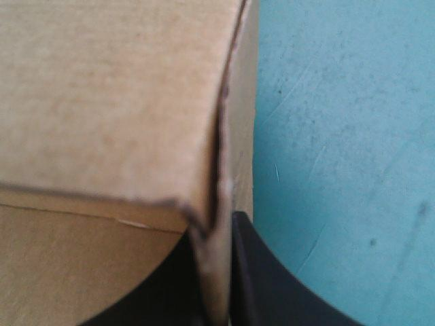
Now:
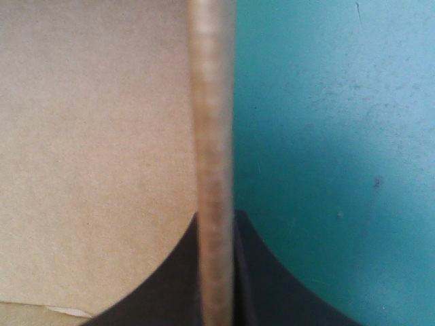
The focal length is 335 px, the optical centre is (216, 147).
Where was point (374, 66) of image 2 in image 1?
out of view
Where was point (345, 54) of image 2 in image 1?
[422, 28]
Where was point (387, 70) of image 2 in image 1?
out of view
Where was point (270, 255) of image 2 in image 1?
on the gripper
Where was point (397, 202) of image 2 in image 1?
out of view
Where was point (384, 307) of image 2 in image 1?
out of view
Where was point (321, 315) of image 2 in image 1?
on the gripper
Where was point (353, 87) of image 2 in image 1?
[426, 74]
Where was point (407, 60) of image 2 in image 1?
out of view
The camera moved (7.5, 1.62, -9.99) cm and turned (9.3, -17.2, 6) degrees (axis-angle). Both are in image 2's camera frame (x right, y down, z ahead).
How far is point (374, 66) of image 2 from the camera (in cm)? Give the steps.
In image 1: out of view, so can't triangulate
Estimated depth ≈ 26.4 cm
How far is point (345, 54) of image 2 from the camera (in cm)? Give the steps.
In image 1: (422, 28)
Lens distortion: small
Corrected for the turn = (422, 28) rotated by (-9.3, 17.2, -6) degrees = (563, 33)
Parallax in x = 563 - 345 = 218 px
Pixels from centre = 563 - 216 = 347 px
Depth = (focal length · move right - pixels from centre · move ahead) / parallax = (335 · 7.5 - 347 · (-9.99)) / 218 = (2512.5 - (-3466.53)) / 218 = 5979.03 / 218 = 27.4 cm
